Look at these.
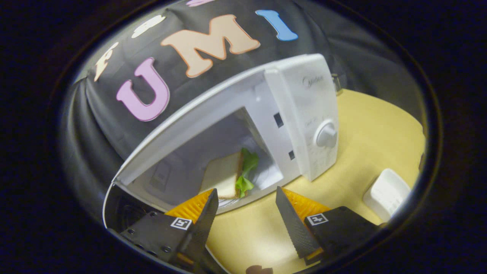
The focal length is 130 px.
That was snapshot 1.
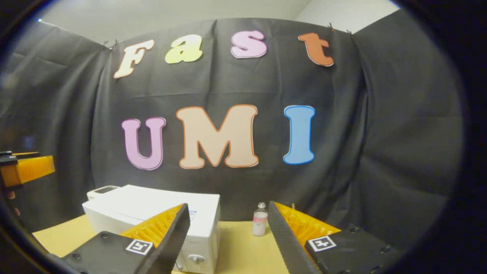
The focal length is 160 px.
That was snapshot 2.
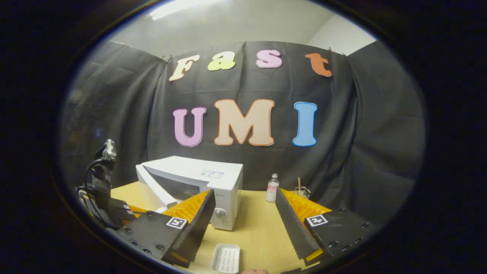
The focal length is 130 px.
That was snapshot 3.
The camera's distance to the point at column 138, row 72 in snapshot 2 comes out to 69.8 centimetres.
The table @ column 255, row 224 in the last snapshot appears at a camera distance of 39.9 centimetres.
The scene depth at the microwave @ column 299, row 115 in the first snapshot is 12.5 centimetres.
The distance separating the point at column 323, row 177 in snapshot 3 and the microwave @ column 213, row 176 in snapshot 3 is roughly 73.5 centimetres.
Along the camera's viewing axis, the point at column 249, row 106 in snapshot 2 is 70.1 centimetres out.
